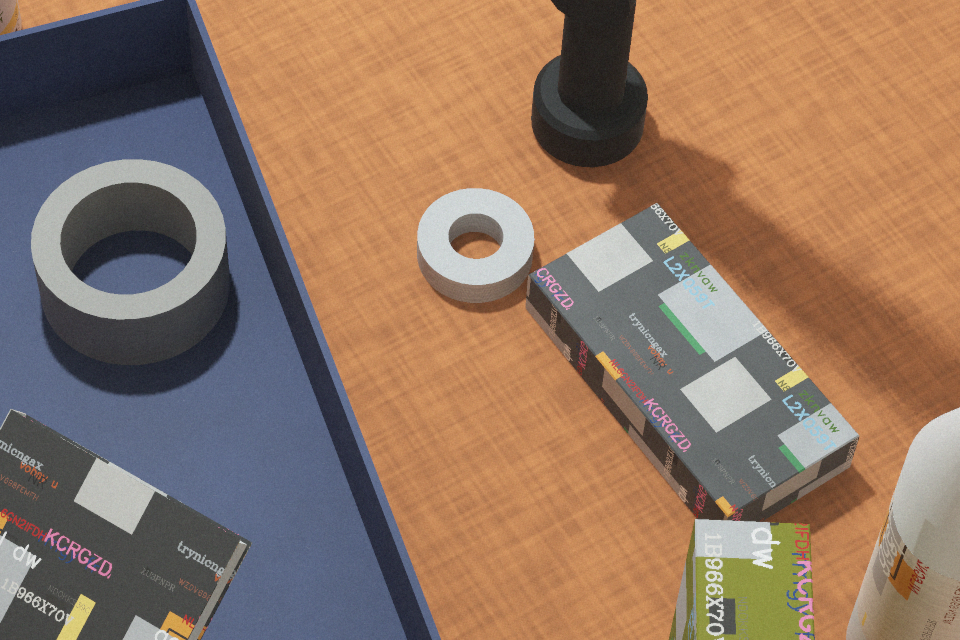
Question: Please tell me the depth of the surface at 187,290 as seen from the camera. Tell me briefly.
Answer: The surface at 187,290 sits 4.7 ft from the camera.

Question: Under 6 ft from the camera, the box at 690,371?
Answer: Yes.

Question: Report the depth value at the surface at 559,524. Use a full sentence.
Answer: The camera's distance to the surface at 559,524 comes out to 4.7 ft.

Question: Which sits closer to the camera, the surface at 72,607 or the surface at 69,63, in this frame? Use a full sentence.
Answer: The nearer to the camera, of the surface at 72,607 and the surface at 69,63, is the surface at 72,607.

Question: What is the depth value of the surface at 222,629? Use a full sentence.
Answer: As far as I can tell, the surface at 222,629 is 4.5 ft from the camera.

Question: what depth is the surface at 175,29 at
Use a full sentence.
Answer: The camera's distance to the surface at 175,29 comes out to 5.0 ft.

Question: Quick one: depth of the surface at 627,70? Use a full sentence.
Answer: The surface at 627,70 has a depth from the camera of 5.1 ft.

